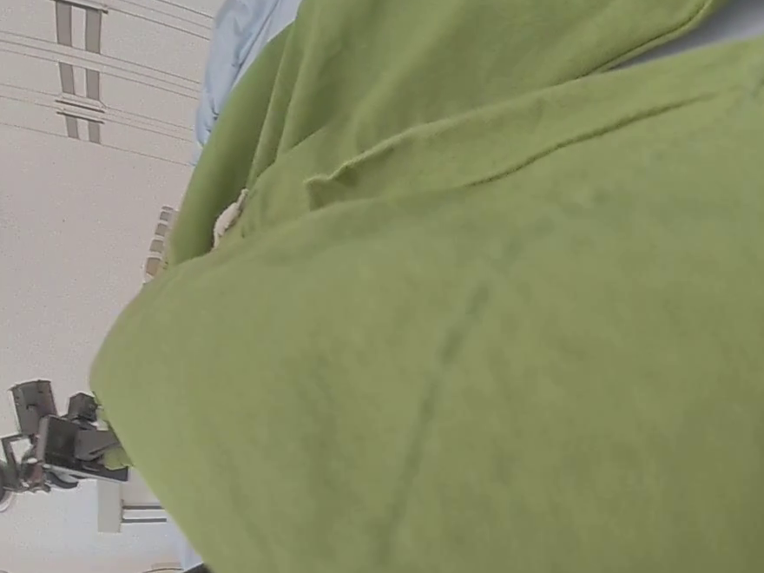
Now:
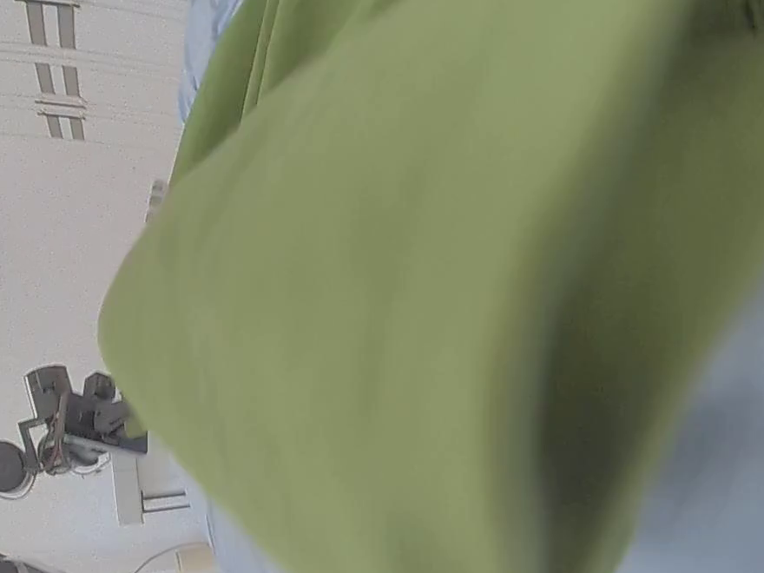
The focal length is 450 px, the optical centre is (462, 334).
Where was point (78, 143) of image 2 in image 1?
[94, 147]
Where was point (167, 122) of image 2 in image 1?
[183, 136]
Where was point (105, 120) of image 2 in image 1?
[123, 127]
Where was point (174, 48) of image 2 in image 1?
[197, 65]
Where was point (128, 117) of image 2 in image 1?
[145, 127]
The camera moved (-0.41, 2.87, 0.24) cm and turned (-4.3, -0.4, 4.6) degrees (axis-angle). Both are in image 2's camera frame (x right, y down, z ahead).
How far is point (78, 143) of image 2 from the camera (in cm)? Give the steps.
Match in image 1: (94, 147)
Lens distortion: too large to triangulate
Depth by eye ≈ 174.7 cm
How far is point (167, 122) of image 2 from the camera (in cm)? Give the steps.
Match in image 1: (183, 136)
Lens distortion: too large to triangulate
Depth by eye ≈ 178.0 cm
